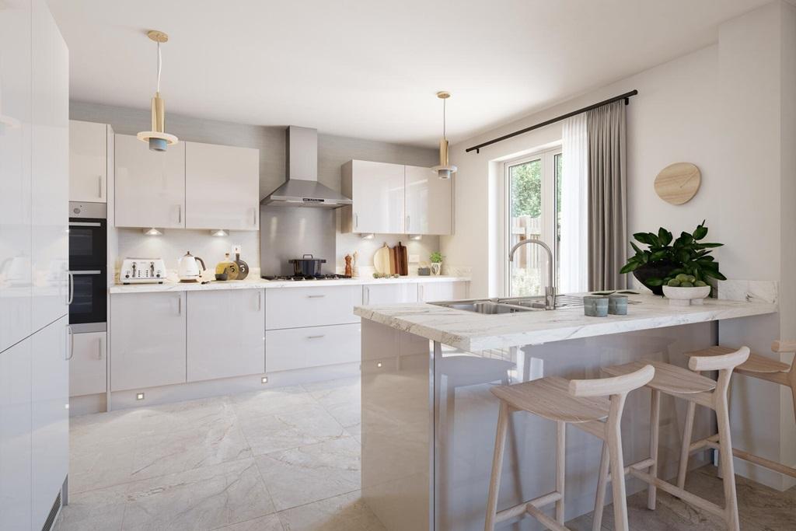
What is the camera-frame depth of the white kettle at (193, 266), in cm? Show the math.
Edge pixels: (188, 251), (188, 282)
Actual size parallel to the image plane ≈ 26.6 cm
Apparent size = 282 - 251 = 31 px
Focal length ≈ 440 px
Depth = focal length * actual size / apparent size = 440 * 26.6 / 31 = 377.5 cm
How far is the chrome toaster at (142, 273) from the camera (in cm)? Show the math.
Edge pixels: (120, 271), (165, 271)
Actual size parallel to the image plane ≈ 36.1 cm
Apparent size = 165 - 120 = 45 px
Depth = focal length * actual size / apparent size = 440 * 36.1 / 45 = 353.0 cm
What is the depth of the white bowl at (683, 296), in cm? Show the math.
Edge pixels: (663, 293), (709, 293)
Actual size parallel to the image plane ≈ 23.7 cm
Apparent size = 709 - 663 = 46 px
Depth = focal length * actual size / apparent size = 440 * 23.7 / 46 = 226.7 cm
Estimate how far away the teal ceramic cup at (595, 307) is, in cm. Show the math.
Edge pixels: (583, 305), (608, 305)
Actual size parallel to the image plane ≈ 10.0 cm
Apparent size = 608 - 583 = 25 px
Depth = focal length * actual size / apparent size = 440 * 10.0 / 25 = 176.0 cm
